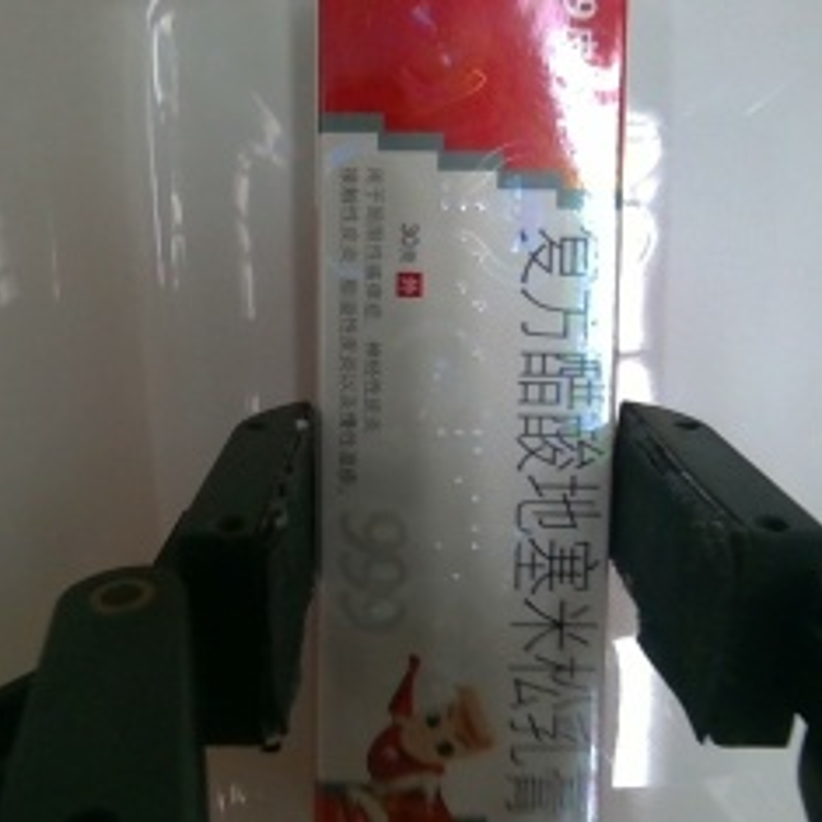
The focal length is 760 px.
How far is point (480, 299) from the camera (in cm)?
8.5
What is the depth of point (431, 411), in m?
0.09
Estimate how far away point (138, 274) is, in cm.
12.8
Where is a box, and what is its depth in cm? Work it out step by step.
Position in the image: (470, 89)
Edge pixels: (325, 419), (612, 420)
Size in pixels = √((612 − 325)² + (420 − 419)²) = 287 px
Real size ≈ 3.2 cm
Depth = focal length × real size ÷ size in pixels = 760 × 3.2 ÷ 287 = 8.5 cm
